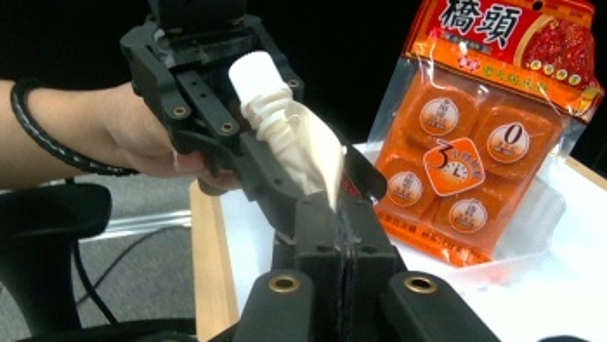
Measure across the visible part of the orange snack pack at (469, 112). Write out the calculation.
Actual size ≈ 16.4 cm
Edges: (392, 83), (555, 146)
Size in pixels = √((555 - 392)² + (146 - 83)²) = 175 px
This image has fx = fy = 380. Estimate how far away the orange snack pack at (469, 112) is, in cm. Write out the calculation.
Distance from the camera = focal length × actual size / size in pixels = 380 × 16.4 / 175 = 35.6 cm
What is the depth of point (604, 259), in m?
0.406
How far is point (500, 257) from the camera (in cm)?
39.8
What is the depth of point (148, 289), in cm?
121.7
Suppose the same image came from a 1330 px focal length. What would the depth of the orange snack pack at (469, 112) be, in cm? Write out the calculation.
Distance from the camera = focal length × actual size / size in pixels = 1330 × 16.4 / 175 = 124.6 cm
